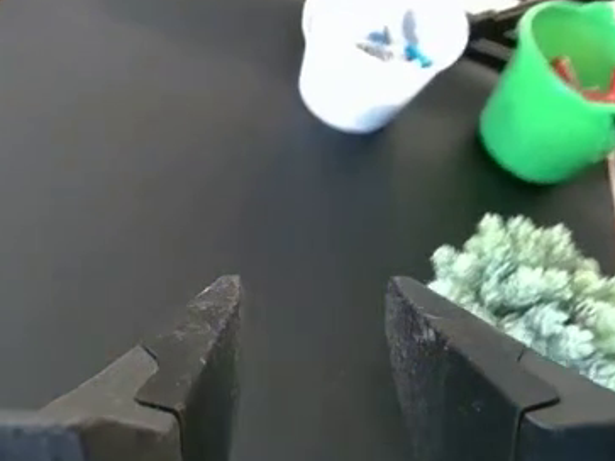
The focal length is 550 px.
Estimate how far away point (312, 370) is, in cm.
41.8
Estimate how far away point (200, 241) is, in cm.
45.8
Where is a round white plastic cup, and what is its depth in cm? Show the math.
Location: (356, 87)
Opposite edges: (304, 58), (466, 43)
Size in the image = sqrt((466 - 304)^2 + (58 - 43)^2) = 163 px
Physical size ≈ 14.9 cm
Distance from the camera = focal length * physical size / size in the image = 550 * 14.9 / 163 = 50.3 cm
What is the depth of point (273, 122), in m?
0.55
